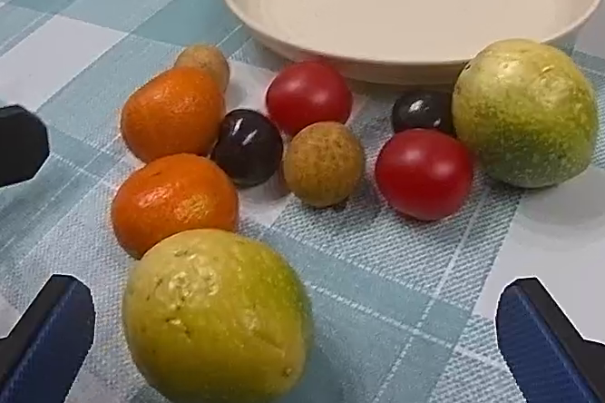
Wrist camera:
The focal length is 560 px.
Measured across, the small tan fruit at (326, 156) comes to 27 mm.
Measured across, the tomato at (422, 169) comes to 31 mm.
Looking through the camera, the yellow-green fruit at (215, 312) is about 116 mm away.
